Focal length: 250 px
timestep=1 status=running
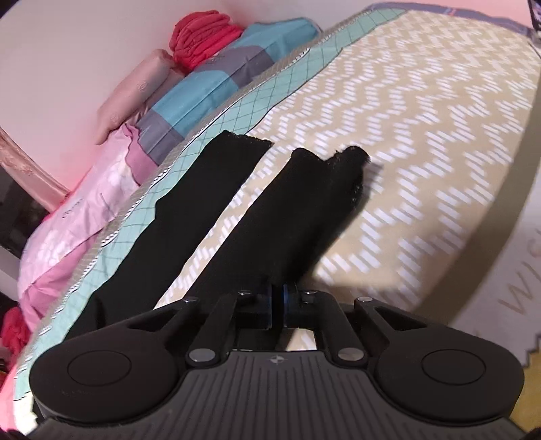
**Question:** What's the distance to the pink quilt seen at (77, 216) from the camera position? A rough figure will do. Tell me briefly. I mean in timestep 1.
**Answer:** Approximately 0.70 meters.

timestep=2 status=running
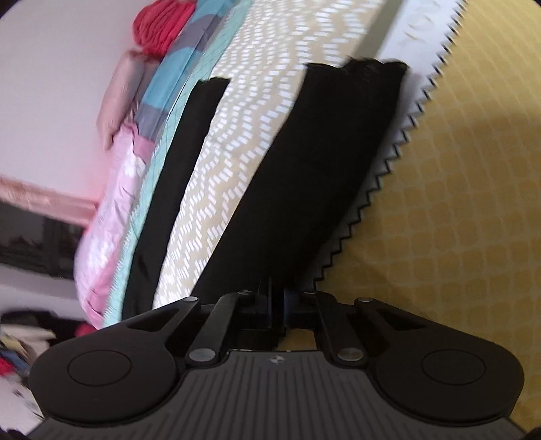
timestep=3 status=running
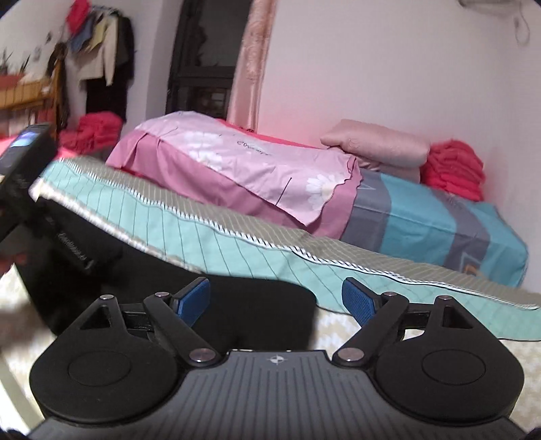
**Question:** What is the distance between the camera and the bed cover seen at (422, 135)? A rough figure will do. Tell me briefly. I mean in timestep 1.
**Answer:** 0.15 meters or so.

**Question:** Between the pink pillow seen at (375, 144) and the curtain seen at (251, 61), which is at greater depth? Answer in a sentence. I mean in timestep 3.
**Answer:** I think the curtain.

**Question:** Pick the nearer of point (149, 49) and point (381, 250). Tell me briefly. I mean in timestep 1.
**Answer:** Should be point (381, 250).

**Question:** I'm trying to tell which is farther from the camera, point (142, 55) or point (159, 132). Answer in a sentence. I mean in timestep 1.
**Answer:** That would be point (142, 55).

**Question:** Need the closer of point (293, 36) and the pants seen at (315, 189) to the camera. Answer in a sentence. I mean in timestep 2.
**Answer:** The pants seen at (315, 189) are closest.

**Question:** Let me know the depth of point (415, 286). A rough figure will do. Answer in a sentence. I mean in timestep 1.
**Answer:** Point (415, 286) sits about 0.11 meters away.

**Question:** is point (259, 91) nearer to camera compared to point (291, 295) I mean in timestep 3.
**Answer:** Nope.

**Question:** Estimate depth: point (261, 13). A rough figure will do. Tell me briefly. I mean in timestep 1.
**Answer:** Close to 0.84 meters.

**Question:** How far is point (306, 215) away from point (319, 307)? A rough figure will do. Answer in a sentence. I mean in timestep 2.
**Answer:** They're about 0.06 meters apart.

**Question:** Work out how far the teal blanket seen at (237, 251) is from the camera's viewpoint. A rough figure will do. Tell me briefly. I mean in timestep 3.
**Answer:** Close to 0.33 meters.

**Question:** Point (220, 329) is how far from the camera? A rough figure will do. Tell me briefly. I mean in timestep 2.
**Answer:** Roughly 0.07 meters from the viewpoint.

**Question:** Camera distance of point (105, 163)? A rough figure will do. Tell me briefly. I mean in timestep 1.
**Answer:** Around 0.79 meters.

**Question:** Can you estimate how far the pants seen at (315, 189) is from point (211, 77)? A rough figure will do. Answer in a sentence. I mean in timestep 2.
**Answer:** It's about 0.30 meters.

